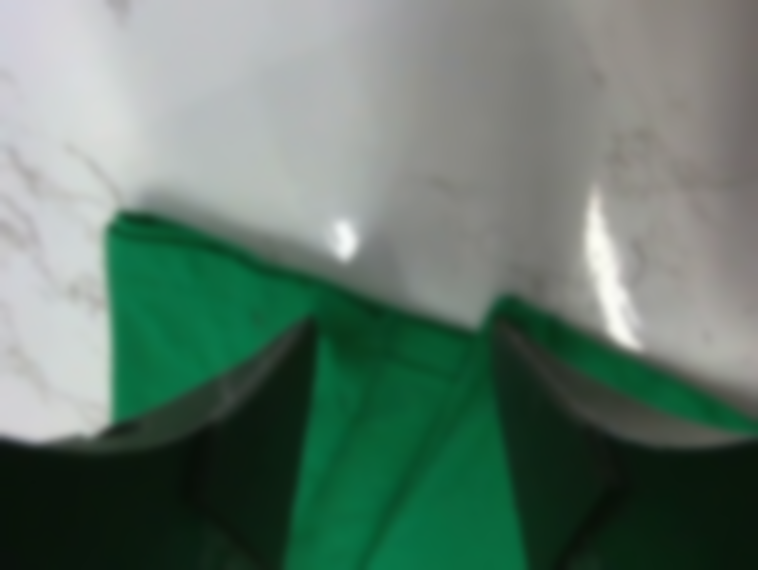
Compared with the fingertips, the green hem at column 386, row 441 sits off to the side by 0.6cm to the left.
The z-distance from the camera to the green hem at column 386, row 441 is 17.6cm.
